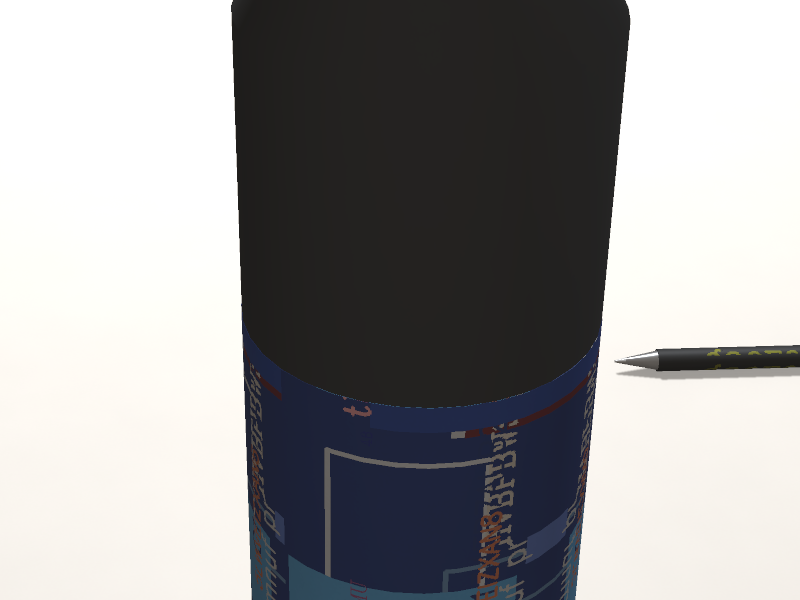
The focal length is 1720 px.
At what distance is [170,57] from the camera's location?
0.918 m

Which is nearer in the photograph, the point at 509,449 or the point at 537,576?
the point at 509,449

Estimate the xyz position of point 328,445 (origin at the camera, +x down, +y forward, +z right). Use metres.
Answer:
(0.034, 0.397, -0.016)

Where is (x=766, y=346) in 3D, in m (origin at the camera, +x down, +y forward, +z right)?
(0.018, 0.675, 0.144)

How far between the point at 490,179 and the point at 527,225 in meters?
0.016

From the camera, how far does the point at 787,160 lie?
32.66 inches

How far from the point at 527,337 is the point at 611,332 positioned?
1.052 ft

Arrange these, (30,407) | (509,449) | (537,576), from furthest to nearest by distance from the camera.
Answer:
(30,407) → (537,576) → (509,449)

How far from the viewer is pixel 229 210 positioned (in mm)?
778

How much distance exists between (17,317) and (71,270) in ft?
0.133

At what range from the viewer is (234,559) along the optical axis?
1.887ft

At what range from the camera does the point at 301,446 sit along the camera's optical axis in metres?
0.403

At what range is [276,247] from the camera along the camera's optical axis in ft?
1.248

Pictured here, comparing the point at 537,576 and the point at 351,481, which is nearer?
the point at 351,481

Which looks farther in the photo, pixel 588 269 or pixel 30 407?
pixel 30 407

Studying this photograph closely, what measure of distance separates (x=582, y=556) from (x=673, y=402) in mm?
100

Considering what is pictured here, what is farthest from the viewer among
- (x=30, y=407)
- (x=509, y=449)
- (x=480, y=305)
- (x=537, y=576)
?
(x=30, y=407)

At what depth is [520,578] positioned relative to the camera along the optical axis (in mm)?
422

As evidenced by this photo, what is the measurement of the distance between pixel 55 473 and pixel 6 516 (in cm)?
2.7

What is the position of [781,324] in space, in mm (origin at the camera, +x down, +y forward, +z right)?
(10, 705, 156)

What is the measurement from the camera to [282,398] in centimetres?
40.1

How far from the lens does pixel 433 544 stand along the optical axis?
40.6cm
